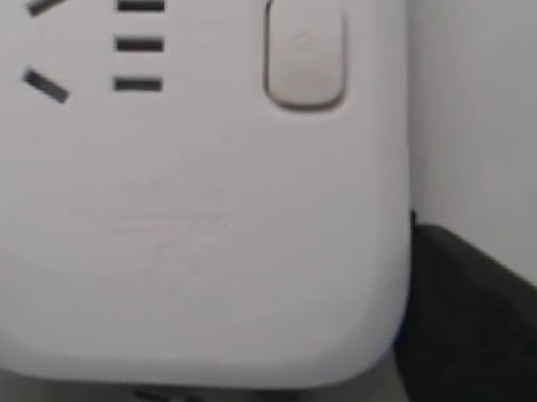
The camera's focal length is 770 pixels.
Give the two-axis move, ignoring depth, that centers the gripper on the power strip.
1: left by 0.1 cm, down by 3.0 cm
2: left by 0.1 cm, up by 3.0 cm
2
